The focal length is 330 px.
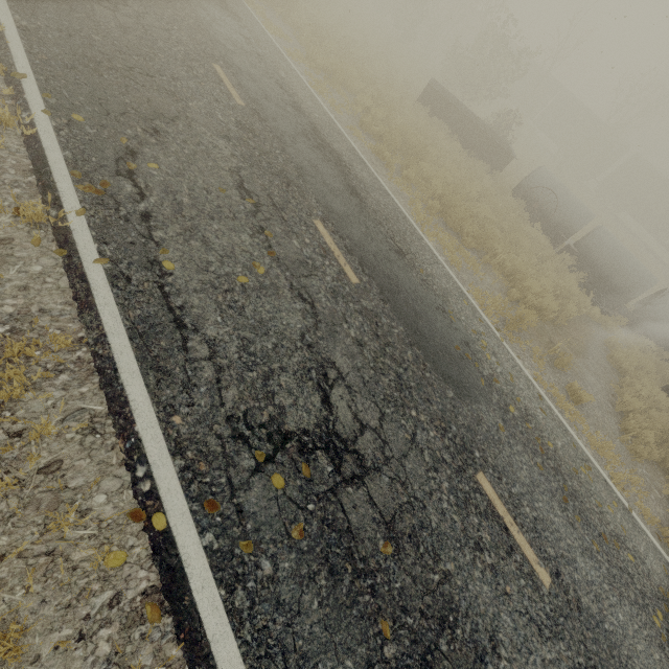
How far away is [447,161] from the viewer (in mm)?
14094

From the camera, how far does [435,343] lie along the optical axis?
6.04 m

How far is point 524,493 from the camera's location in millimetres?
5027

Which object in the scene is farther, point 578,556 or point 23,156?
point 578,556

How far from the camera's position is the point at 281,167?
6.68 meters

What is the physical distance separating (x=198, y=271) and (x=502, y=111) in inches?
927

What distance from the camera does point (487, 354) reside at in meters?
6.84

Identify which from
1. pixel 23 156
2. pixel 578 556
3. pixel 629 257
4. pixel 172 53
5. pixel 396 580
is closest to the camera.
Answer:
pixel 396 580

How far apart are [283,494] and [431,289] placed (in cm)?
529

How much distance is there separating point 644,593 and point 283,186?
29.7 ft

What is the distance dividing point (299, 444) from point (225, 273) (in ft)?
8.02

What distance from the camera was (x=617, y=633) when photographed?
4.44 m

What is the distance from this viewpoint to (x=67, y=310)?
342 centimetres

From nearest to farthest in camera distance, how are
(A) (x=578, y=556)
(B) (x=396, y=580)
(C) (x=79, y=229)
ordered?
(B) (x=396, y=580) < (C) (x=79, y=229) < (A) (x=578, y=556)

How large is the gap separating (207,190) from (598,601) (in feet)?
26.8

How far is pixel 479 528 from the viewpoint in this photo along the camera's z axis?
4.24m

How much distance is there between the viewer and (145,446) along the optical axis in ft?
9.91

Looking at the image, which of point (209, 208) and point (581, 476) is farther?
point (581, 476)

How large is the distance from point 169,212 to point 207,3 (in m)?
9.54

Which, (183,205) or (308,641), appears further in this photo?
(183,205)

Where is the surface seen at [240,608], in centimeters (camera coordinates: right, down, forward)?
(-76, 223, 272)

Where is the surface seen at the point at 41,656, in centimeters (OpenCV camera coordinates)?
(-193, 212, 220)
